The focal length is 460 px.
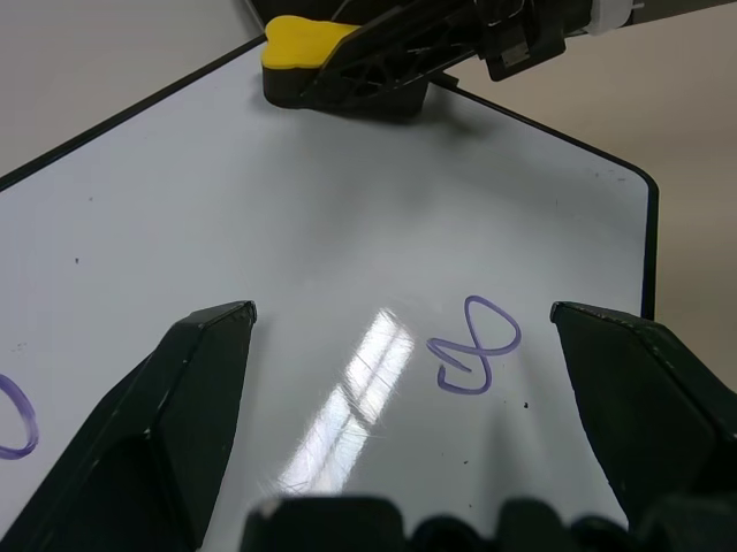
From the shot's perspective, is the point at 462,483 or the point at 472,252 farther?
the point at 472,252

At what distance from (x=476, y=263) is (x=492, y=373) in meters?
0.04

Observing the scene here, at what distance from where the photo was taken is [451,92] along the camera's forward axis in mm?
213

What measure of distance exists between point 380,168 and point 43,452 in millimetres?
134

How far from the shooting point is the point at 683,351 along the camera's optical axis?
71mm

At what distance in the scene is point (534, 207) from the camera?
0.578 feet

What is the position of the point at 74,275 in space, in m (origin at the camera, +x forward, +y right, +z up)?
(0.114, -0.075, 0.001)

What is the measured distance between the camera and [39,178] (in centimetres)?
12.7

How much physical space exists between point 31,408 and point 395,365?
0.276ft

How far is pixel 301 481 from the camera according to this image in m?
0.10

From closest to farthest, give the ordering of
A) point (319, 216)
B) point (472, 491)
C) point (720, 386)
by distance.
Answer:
point (720, 386) → point (472, 491) → point (319, 216)

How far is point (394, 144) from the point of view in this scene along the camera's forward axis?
0.18 meters

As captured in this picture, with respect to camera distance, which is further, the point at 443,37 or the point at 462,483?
the point at 443,37

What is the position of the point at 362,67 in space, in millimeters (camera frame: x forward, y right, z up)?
(160, -2, 76)

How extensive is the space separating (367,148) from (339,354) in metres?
0.09

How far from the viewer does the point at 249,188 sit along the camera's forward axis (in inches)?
5.94

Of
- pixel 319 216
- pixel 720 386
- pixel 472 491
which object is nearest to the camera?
pixel 720 386

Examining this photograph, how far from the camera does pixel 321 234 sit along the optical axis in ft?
0.48

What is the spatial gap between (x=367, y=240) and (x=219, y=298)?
0.170ft

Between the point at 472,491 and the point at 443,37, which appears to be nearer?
the point at 472,491

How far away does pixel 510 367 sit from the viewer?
0.13 meters

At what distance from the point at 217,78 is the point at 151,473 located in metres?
0.17

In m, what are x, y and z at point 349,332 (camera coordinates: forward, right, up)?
(0.125, -0.005, -0.015)
